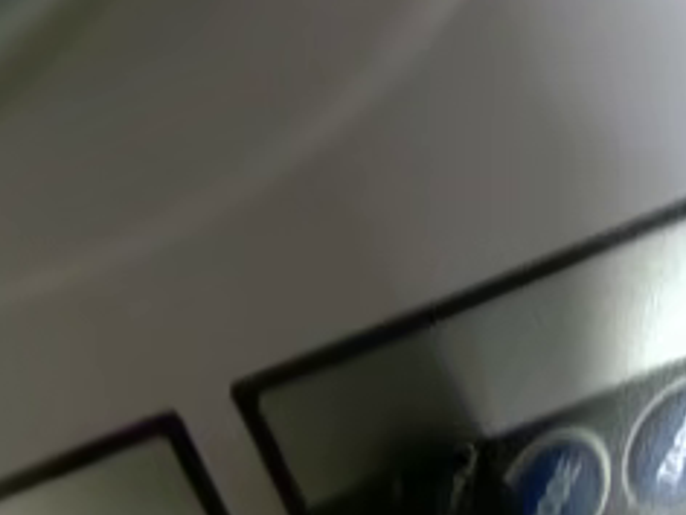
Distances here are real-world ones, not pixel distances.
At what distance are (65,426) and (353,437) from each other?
2.8 centimetres

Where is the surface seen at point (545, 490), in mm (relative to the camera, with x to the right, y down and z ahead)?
(21, 24, 97)

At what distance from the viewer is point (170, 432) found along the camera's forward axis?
0.10 meters

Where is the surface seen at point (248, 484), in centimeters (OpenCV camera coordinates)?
(-0.9, 2.2, 9.7)

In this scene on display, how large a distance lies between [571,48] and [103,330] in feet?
0.17

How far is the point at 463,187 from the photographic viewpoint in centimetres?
9.0

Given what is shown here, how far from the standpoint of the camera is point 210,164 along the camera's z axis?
9.1cm

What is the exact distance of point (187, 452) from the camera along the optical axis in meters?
0.10

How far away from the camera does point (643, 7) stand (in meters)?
0.09

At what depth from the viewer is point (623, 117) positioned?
89 mm

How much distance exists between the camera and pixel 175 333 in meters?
0.09

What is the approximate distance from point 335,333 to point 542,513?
1.13 inches

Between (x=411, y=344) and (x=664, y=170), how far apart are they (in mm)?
30

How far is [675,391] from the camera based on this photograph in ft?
0.31

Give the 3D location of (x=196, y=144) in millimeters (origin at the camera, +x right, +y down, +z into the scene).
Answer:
(-14, -11, 91)

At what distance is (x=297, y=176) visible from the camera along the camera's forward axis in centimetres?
9.1

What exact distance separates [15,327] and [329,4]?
4.3 cm

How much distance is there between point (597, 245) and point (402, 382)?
0.077 feet
